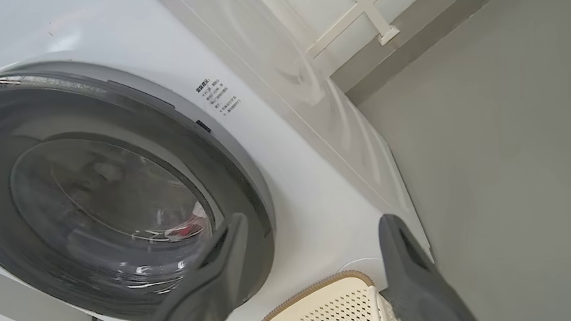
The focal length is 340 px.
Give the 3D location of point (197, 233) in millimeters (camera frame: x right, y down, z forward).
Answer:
(-160, 135, 613)

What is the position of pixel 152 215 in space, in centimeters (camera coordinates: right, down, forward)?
(-24.2, 10.3, 61.8)

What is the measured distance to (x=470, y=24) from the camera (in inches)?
40.41

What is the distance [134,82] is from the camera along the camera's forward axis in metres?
0.389

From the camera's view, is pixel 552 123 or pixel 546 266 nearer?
pixel 546 266

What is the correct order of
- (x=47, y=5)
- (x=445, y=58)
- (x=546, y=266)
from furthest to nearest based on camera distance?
(x=445, y=58)
(x=546, y=266)
(x=47, y=5)

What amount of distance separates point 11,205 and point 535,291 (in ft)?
2.565

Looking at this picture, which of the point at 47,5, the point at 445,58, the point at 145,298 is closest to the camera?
the point at 47,5

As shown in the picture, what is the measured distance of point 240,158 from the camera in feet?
1.399

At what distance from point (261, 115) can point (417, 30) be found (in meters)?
0.923

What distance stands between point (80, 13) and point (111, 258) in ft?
1.422

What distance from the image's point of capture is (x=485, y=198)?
602 millimetres

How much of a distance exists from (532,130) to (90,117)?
730mm

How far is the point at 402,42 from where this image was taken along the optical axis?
1.134 meters

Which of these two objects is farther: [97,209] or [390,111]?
[390,111]

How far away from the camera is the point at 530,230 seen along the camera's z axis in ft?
1.654

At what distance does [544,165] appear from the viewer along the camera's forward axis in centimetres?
55.5

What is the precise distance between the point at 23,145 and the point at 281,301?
0.493 m

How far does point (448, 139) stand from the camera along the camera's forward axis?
0.775 m

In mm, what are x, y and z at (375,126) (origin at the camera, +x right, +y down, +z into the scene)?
(288, -107, 1062)

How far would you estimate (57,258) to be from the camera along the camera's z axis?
1.910ft

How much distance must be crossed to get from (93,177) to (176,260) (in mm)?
199

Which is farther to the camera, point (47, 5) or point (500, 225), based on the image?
point (500, 225)
